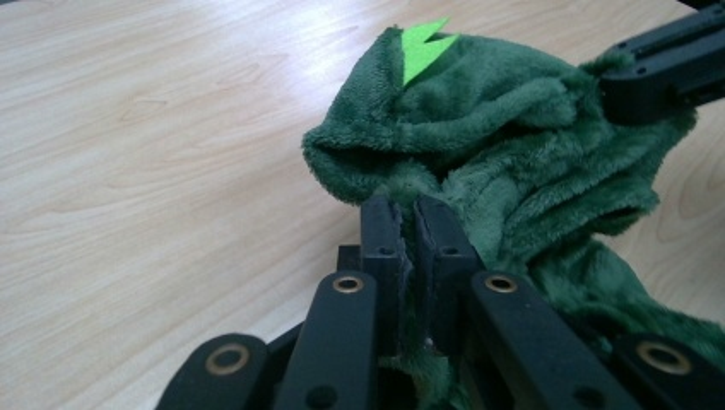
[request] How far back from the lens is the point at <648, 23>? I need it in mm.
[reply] The range from the camera to the point at <648, 23> is 356 millimetres.
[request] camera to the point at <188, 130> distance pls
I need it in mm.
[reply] The point at <188, 130> is at a depth of 247 millimetres.
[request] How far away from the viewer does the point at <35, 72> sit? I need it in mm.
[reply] The estimated depth of the point at <35, 72> from the camera is 269 millimetres.
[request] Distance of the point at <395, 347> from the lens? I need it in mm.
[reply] Measured from the camera, the point at <395, 347> is 81 millimetres away.
